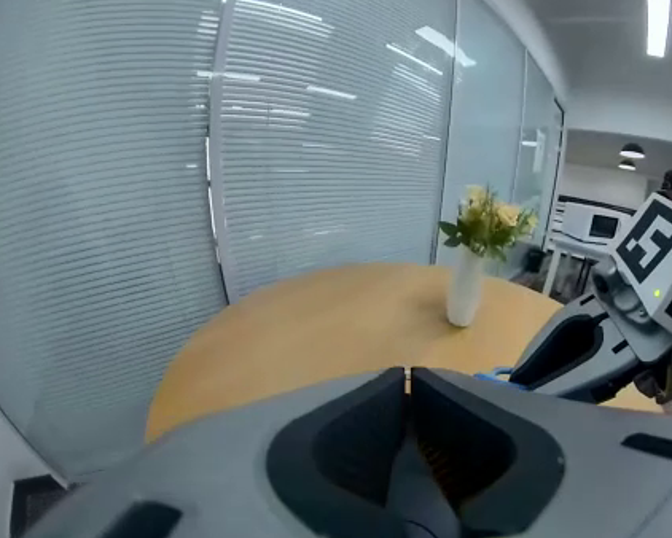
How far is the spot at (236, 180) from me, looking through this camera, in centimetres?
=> 72.6
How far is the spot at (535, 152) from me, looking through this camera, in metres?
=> 1.639
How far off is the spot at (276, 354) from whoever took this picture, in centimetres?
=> 47.2
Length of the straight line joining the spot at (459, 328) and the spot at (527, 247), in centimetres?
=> 268.3
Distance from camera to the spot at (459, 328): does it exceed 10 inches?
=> yes
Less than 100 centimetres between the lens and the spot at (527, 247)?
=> no
